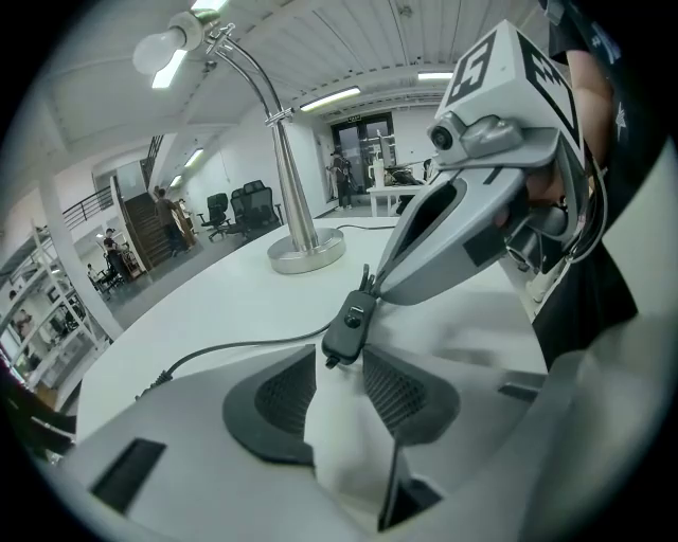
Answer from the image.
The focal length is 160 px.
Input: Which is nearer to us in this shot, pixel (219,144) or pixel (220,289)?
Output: pixel (220,289)
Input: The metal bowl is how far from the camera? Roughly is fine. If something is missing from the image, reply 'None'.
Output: None
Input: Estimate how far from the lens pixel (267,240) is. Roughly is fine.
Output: about 45 cm
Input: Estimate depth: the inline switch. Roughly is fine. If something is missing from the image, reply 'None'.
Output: about 12 cm
